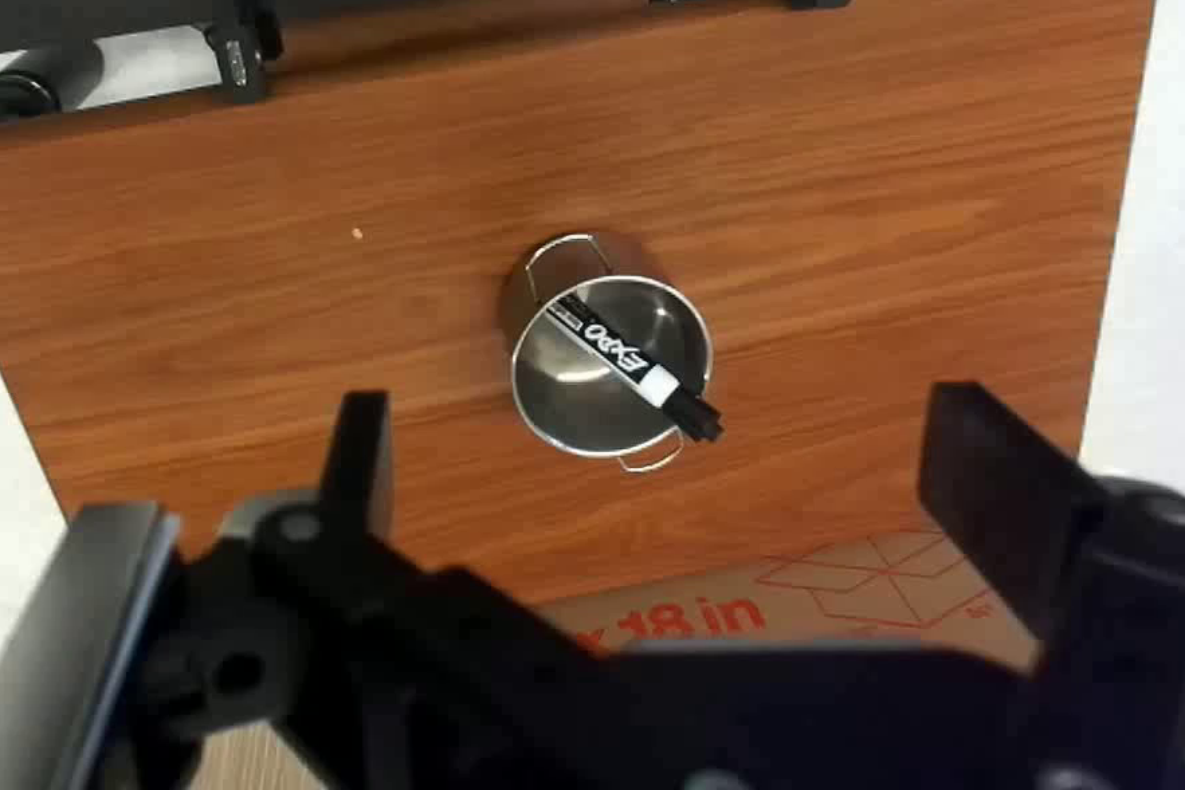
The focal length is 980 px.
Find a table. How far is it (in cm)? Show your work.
Pixel: (196, 267)
Edges: (19, 413), (1117, 211)
Size in pixels = sqrt((1117 - 19)^2 + (413 - 211)^2) = 1116 px
Physical size ≈ 59.8 cm
Distance from the camera = focal length * physical size / size in pixels = 980 * 59.8 / 1116 = 52.5 cm
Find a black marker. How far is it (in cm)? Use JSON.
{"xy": [619, 352], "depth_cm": 47.2}
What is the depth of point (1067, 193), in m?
0.527
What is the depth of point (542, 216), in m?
0.495
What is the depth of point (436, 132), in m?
0.468
